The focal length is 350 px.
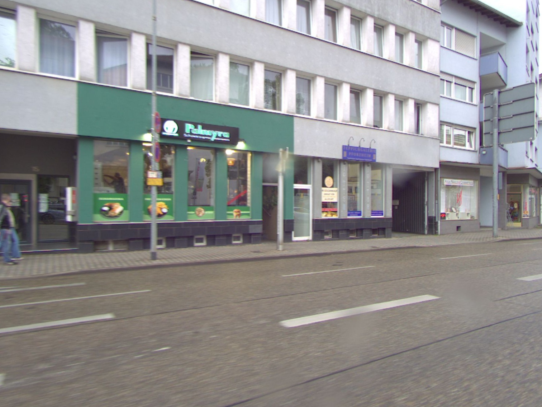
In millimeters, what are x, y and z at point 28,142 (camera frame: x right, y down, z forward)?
(-8071, -1944, 11415)

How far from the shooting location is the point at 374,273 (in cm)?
817

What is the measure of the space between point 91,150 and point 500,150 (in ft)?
78.9

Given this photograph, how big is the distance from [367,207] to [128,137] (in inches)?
450

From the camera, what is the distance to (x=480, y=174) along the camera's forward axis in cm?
2553

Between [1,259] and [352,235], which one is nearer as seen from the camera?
[1,259]

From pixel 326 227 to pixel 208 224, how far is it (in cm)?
603

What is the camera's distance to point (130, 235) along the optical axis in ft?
37.8

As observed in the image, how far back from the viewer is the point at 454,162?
70.3 feet

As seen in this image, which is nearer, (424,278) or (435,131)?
(424,278)

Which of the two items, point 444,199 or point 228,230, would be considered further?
point 444,199

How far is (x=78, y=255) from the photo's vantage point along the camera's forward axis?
9.94 metres

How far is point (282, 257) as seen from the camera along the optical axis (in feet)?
36.4

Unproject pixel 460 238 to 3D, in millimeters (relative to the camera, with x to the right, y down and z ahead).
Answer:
(9606, 1704, 18408)

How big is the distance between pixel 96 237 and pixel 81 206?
3.54ft

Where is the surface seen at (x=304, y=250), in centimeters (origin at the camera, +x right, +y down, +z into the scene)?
(114, 158, 1240)

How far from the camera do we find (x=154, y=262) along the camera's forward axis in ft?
31.5

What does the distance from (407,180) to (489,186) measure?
7.95 metres

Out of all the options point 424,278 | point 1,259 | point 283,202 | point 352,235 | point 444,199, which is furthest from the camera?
point 444,199

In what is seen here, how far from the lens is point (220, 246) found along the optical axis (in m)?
12.5

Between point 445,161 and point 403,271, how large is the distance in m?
14.6

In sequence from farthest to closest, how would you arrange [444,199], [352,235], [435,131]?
[444,199], [435,131], [352,235]

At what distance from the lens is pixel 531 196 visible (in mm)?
32250
